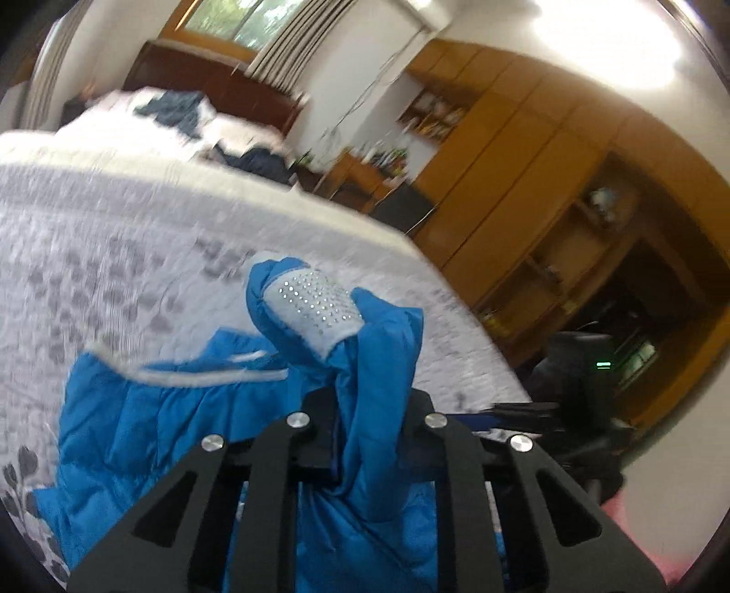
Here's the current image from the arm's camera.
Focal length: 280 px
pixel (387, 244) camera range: 2.7ft.
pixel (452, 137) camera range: 6.4ft.
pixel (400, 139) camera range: 9.9ft.
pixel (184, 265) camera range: 1.0ft.
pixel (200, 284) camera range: 1.0ft.
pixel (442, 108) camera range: 8.3ft.
